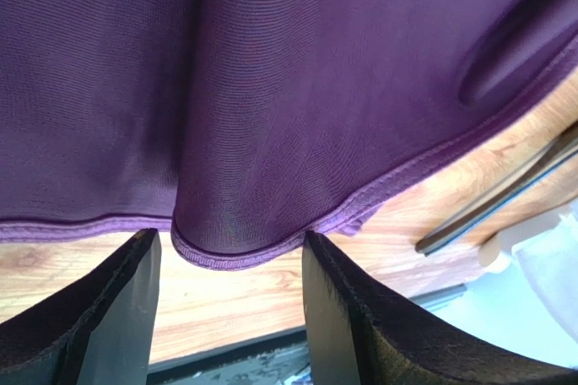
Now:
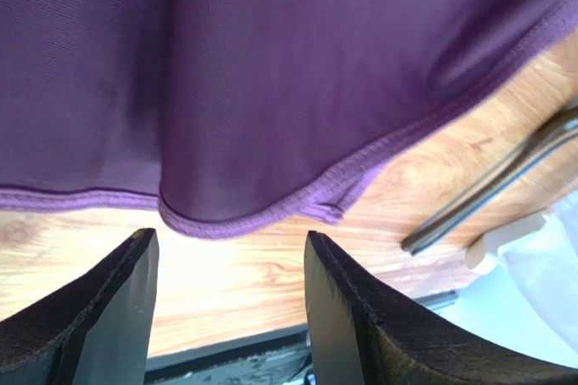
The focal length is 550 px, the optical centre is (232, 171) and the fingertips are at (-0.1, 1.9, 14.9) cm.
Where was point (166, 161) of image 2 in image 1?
[182, 187]
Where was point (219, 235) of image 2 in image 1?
[236, 265]
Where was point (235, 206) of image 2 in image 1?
[254, 239]
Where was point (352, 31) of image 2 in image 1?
[384, 53]
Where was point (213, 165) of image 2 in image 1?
[232, 195]
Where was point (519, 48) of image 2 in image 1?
[557, 61]
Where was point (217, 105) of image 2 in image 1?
[239, 136]
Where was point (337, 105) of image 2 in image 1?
[363, 128]
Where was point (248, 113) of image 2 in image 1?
[271, 142]
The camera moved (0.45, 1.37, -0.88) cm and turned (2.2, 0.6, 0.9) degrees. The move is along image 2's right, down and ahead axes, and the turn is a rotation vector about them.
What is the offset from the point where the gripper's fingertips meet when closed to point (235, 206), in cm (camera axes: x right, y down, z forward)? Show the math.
Same point in image 1: (254, 239)
Lens distortion: small
With the camera's turn undone = (254, 239) rotated by (-2.2, -0.6, -0.9) degrees = (250, 260)
Parallax in y = 260 - 206 = 54 px
Pixels from centre = 260 - 171 = 89 px
Depth = (focal length * move down - pixels from centre * move ahead) / parallax = (550 * 1.37 - 89 * (-0.88)) / 54 = (753.5 - (-78.32)) / 54 = 831.82 / 54 = 15.4 cm
Right of the camera = (x - centre x) * depth / focal length = (235 - 232) * 15.4 / 550 = 0.1 cm
Down from the camera = (y - centre y) * depth / focal length = (206 - 171) * 15.4 / 550 = 1.0 cm
Offset = (right, down, depth) - fingertips = (0.1, 1.0, 15.4) - (-0.1, 1.9, 14.9) = (0.2, -0.9, 0.5) cm
Between the fingers? maybe
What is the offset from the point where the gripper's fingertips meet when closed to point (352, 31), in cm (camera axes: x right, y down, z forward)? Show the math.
Same point in image 1: (384, 53)
Lens distortion: small
With the camera's turn undone = (384, 53) rotated by (-2.2, -0.6, -0.9) degrees = (375, 73)
Parallax in y = 73 - 31 = 42 px
Pixels from centre = 73 - 171 = -98 px
Depth = (focal length * move down - pixels from centre * move ahead) / parallax = (550 * 1.37 - (-98) * (-0.88)) / 42 = (753.5 - 86.24) / 42 = 667.26 / 42 = 15.9 cm
Right of the camera = (x - centre x) * depth / focal length = (352 - 232) * 15.9 / 550 = 3.5 cm
Down from the camera = (y - centre y) * depth / focal length = (31 - 171) * 15.9 / 550 = -4.0 cm
Offset = (right, down, depth) - fingertips = (3.5, -4.0, 15.9) - (-0.1, 1.9, 14.9) = (3.6, -5.9, 1.0) cm
Between the fingers? no
